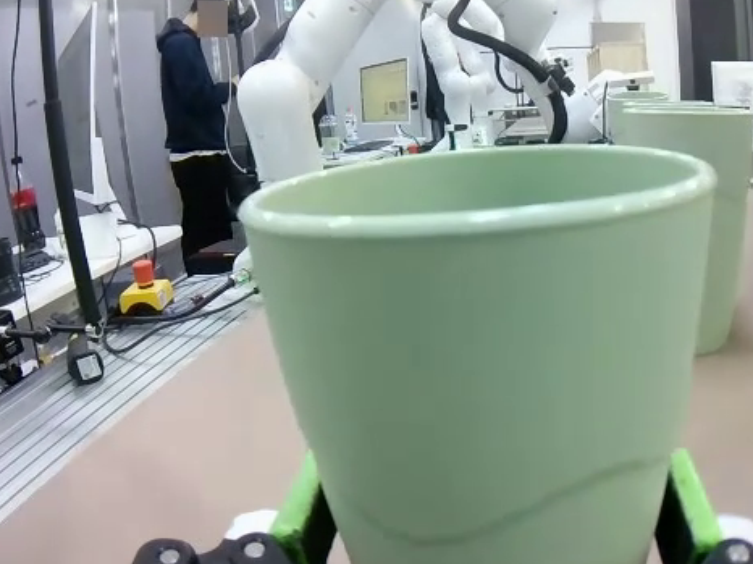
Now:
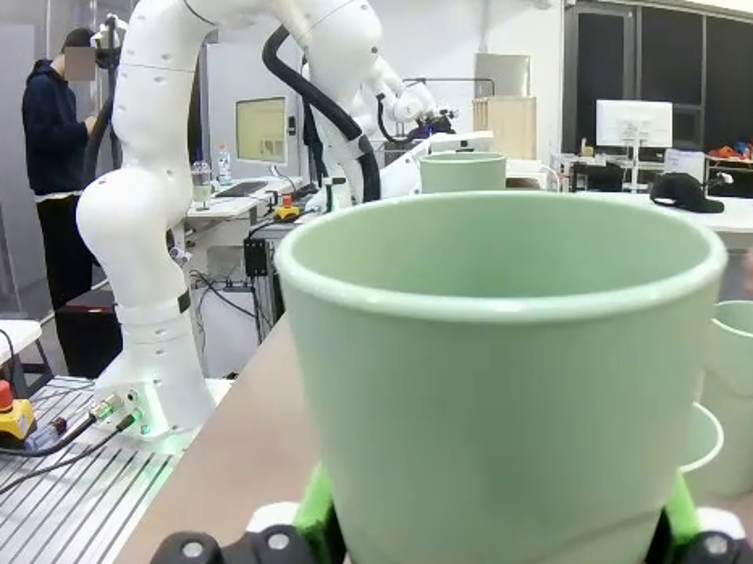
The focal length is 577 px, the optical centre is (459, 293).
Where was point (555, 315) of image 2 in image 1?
moved
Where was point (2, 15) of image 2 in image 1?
[123, 0]
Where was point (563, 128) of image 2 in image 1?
[681, 91]
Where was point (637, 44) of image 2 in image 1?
[747, 8]
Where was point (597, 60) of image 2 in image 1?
[709, 26]
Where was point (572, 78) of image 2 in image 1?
[687, 43]
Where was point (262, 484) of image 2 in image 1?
hidden
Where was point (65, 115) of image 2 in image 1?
[195, 79]
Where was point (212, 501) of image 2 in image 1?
hidden
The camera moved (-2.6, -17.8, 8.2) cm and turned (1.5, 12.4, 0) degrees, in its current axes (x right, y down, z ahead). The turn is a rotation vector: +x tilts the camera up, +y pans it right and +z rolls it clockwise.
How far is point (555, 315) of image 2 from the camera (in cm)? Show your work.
Match in image 1: it moved, so can't triangulate
Depth ≈ 6.5 cm
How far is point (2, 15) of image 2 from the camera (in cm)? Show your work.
Match in image 1: (123, 0)
Lens distortion: too large to triangulate
Depth ≈ 258.1 cm
